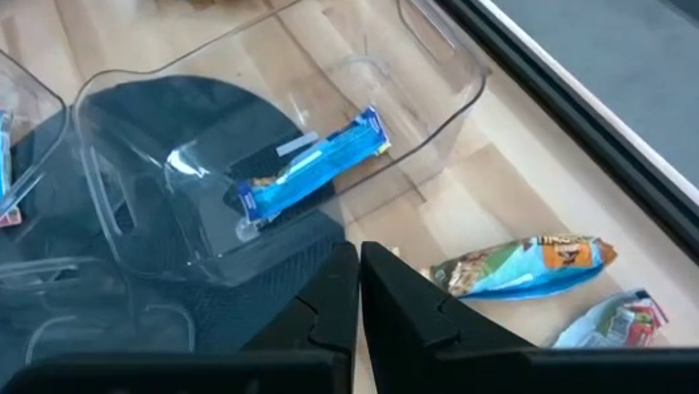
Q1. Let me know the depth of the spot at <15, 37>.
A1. 480mm

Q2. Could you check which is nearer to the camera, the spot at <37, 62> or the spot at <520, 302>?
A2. the spot at <520, 302>

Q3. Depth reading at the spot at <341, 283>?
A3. 80mm

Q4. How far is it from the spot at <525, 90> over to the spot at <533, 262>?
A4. 156mm

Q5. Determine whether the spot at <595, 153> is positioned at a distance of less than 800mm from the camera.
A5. yes

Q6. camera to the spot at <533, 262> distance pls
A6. 304mm

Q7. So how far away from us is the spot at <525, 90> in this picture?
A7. 374mm

